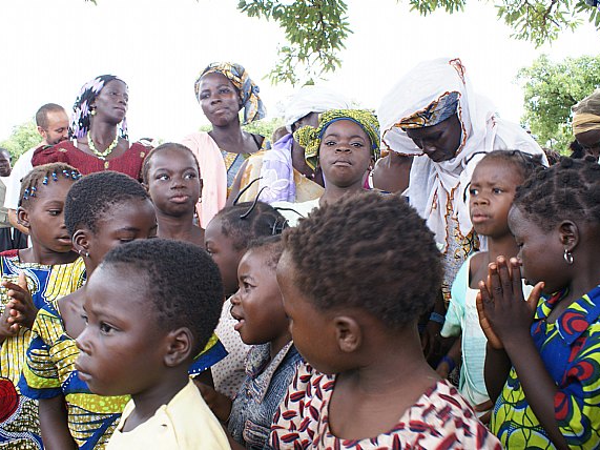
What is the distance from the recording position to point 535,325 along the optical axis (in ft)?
6.75

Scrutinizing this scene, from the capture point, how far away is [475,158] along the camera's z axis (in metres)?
2.98

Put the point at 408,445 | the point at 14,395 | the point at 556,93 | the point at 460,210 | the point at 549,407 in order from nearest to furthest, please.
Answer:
the point at 408,445
the point at 549,407
the point at 14,395
the point at 460,210
the point at 556,93

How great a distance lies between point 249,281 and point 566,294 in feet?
3.56

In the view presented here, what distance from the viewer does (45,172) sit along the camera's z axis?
9.60 feet

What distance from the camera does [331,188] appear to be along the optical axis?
126 inches

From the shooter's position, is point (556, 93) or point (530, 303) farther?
point (556, 93)

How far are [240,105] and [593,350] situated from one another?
3345mm

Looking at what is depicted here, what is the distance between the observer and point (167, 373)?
1689mm

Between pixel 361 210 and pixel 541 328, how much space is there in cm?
98

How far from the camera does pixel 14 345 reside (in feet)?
8.70

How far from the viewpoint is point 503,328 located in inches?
71.4

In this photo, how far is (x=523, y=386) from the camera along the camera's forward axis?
1.78 meters

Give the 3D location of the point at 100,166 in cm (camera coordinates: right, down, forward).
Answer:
(-141, -41, 412)

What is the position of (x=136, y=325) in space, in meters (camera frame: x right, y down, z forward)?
(-0.46, 0.28, 1.63)

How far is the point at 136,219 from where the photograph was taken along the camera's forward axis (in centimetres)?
240

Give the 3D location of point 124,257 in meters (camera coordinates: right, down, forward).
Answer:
(-0.51, 0.09, 1.71)

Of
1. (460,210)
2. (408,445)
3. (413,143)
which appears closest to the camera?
(408,445)

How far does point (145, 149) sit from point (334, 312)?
333 centimetres

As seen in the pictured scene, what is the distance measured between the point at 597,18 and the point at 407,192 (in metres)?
4.01

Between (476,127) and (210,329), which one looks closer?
(210,329)

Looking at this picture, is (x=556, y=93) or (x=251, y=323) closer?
(x=251, y=323)

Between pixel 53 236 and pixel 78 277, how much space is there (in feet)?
0.86
